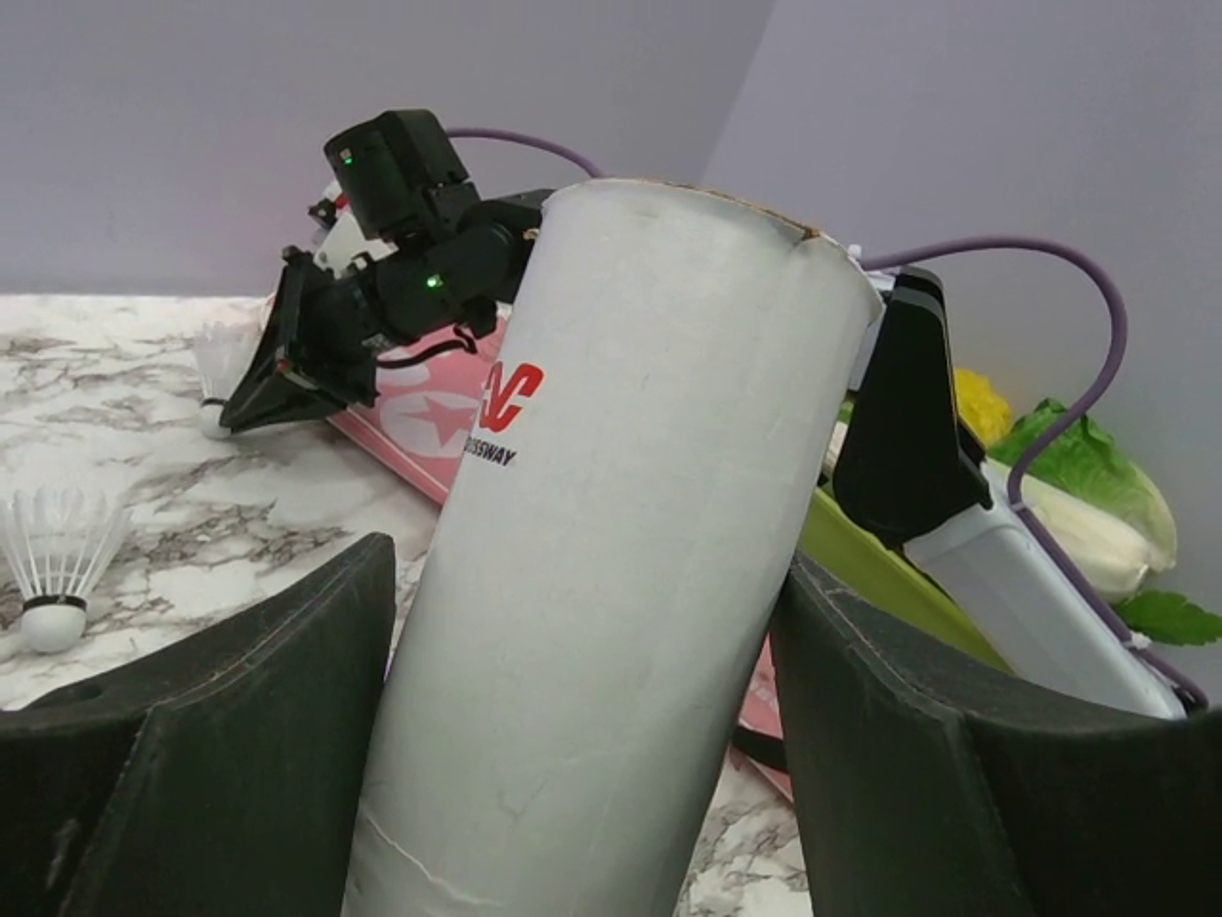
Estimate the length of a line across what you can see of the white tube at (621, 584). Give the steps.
Real size ≈ 5.5 cm
Opposite edges: (439, 523), (765, 633)
Size in pixels = √((765 - 439)² + (633 - 523)²) = 344 px
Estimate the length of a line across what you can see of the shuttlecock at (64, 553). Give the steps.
Real size ≈ 8.5 cm
Opposite edges: (64, 490), (64, 650)
Size in pixels = 650 - 490 = 160 px
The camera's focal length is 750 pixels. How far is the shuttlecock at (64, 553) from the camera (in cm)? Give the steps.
Depth = focal length × real size / size in pixels = 750 × 8.5 / 160 = 39.8 cm
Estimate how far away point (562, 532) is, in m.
0.11
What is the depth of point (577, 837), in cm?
10.4
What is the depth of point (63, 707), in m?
0.07
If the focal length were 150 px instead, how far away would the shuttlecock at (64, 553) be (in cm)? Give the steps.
Depth = focal length × real size / size in pixels = 150 × 8.5 / 160 = 8.0 cm
